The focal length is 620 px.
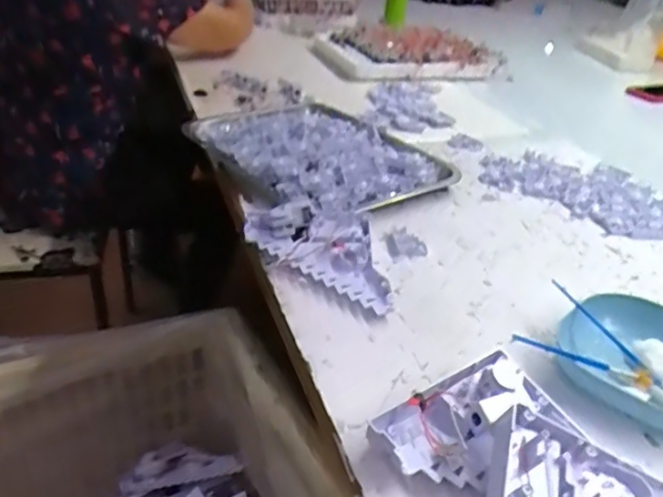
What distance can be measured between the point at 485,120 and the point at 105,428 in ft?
2.828

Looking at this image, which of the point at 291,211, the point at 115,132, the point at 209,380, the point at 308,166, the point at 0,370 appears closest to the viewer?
the point at 291,211

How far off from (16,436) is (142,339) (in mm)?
232

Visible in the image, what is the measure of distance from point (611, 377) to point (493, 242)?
0.253m

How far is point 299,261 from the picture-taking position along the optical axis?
61.1 cm

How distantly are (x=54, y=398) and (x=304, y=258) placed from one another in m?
0.573

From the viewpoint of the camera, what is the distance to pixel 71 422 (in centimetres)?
96.4

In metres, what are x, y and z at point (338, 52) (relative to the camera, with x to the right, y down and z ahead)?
(0.015, -0.437, 1.373)

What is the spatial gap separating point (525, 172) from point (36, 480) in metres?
0.910

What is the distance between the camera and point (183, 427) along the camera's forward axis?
1.106 m

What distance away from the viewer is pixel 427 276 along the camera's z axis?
0.636 m

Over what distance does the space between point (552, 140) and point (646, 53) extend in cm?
71.0

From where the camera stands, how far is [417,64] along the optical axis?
129.3cm

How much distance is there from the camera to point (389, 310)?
56.4 cm

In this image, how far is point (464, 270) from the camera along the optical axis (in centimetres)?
64.9

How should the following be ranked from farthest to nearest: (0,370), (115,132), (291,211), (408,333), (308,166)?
(115,132) → (0,370) → (308,166) → (291,211) → (408,333)

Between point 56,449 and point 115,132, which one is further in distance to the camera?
point 115,132

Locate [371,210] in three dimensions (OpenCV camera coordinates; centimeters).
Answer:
(4.6, -4.4, 71.3)

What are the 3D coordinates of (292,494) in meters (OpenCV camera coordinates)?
(-0.057, 0.361, 0.904)

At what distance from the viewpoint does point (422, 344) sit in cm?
53.0

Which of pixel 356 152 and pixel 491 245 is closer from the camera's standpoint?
pixel 491 245

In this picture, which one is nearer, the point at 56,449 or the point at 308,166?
the point at 308,166

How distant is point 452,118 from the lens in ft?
3.509
